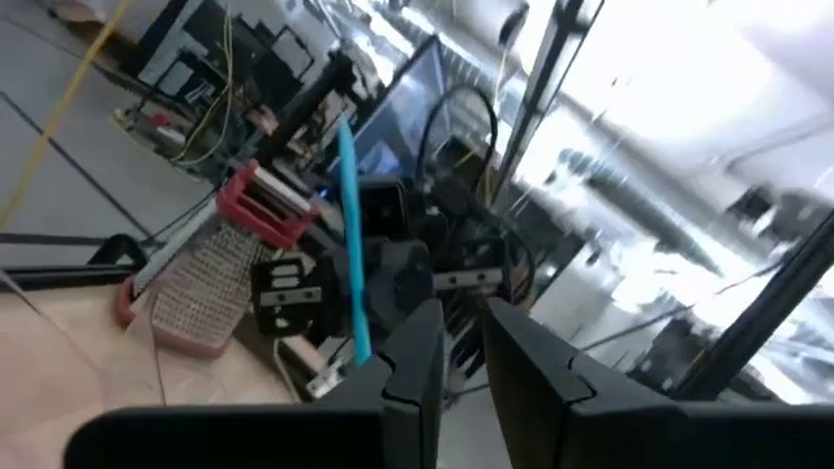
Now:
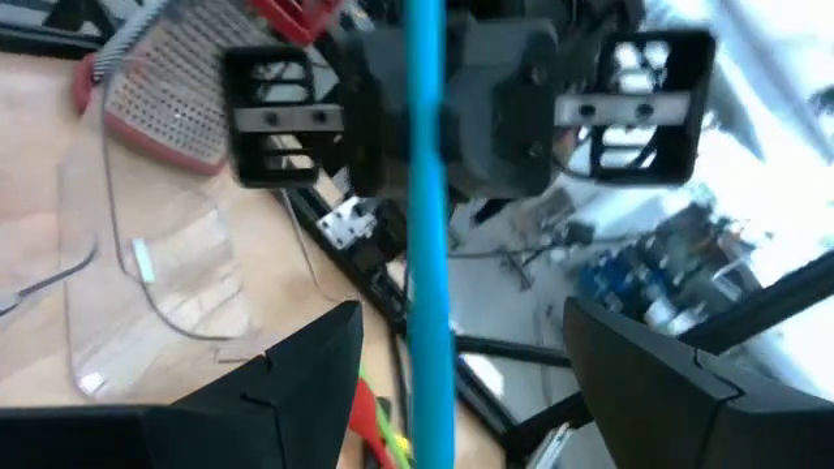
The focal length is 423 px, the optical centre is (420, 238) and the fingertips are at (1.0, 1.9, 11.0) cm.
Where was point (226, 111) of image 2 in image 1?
[251, 297]
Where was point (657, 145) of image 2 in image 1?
[499, 294]
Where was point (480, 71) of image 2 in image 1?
[388, 267]
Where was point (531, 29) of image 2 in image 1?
[411, 245]
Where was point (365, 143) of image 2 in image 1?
[334, 308]
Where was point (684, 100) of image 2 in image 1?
[500, 271]
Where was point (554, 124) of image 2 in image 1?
[433, 289]
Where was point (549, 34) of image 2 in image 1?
[421, 247]
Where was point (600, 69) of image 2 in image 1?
[460, 258]
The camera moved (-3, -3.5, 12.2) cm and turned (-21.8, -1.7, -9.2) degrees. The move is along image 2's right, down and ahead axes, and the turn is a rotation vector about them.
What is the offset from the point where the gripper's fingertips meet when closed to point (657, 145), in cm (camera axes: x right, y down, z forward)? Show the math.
Same point in image 1: (499, 294)
Lens distortion: small
Without the rotation = (499, 294) rotated by (21.8, 1.7, 9.2) degrees = (517, 145)
Disparity in x = 517 − 657 = -140 px
Pixels from centre = 517 − 420 = 97 px
Depth = (focal length × move right − pixels from centre × move ahead) / disparity = (423 × (-3) − 97 × 12.2) / (-140) = (-1269 − 1183.4) / (-140) = -2452.4 / (-140) = 17.5 cm
Right of the camera = (x − centre x) × depth / focal length = (657 − 420) × 17.5 / 423 = 9.8 cm
Down from the camera = (y − centre y) × depth / focal length = (145 − 238) × 17.5 / 423 = -3.8 cm
From the fingertips = (right, down, depth) − fingertips = (9.8, -3.8, 17.5) − (1.0, 1.9, 11.0) = (8.8, -5.7, 6.5) cm
Between the fingers? no
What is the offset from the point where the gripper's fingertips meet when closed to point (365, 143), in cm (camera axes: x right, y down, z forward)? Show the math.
Same point in image 1: (334, 308)
Lens distortion: small, but the parallax is too slight for a reliable depth
Estimated depth ≈ 14.9 cm
Right of the camera = (x − centre x) × depth / focal length = (365 − 420) × 14.9 / 423 = -1.9 cm
Down from the camera = (y − centre y) × depth / focal length = (143 − 238) × 14.9 / 423 = -3.3 cm
From the fingertips = (right, down, depth) − fingertips = (-1.9, -3.3, 14.9) − (1.0, 1.9, 11.0) = (-2.9, -5.2, 3.9) cm
Between the fingers? no
